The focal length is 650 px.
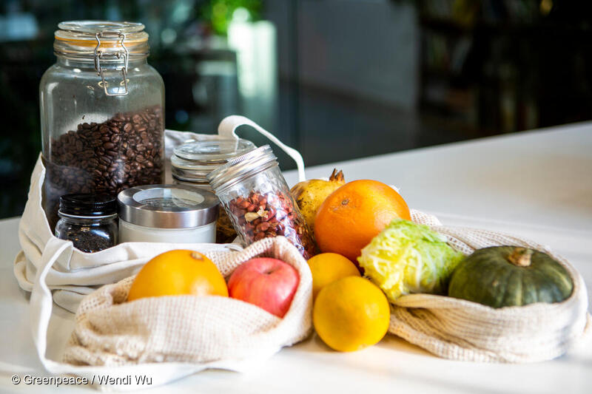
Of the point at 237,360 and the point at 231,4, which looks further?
the point at 231,4

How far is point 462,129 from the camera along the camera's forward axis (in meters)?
4.08

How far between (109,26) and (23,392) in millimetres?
482

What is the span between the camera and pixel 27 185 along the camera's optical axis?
2939 mm

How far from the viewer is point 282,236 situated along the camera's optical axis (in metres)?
0.74

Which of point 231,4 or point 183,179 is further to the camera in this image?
point 231,4

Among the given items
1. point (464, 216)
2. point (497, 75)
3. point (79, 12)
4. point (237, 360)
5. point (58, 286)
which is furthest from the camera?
point (497, 75)

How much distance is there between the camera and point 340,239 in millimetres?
742

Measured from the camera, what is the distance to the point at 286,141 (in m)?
3.60

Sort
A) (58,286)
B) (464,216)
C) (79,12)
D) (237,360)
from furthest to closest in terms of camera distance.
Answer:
(79,12), (464,216), (58,286), (237,360)

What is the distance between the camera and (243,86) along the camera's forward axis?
3.36 m

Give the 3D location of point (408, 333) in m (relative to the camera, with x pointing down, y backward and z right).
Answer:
(0.14, -0.66, 0.11)

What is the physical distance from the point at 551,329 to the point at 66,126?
62 cm

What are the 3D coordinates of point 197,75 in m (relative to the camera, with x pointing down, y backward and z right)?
(-0.60, -3.20, -0.48)

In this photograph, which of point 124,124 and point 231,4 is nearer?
point 124,124

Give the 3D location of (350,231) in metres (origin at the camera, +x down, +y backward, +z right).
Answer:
(0.04, -0.74, 0.06)

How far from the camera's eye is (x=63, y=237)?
77 centimetres

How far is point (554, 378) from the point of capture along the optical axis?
1.98ft

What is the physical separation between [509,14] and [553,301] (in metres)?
3.49

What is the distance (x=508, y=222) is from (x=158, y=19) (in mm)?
2312

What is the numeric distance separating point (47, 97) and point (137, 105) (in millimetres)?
118

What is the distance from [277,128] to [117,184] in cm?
276

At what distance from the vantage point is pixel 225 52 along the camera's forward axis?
10.6 feet
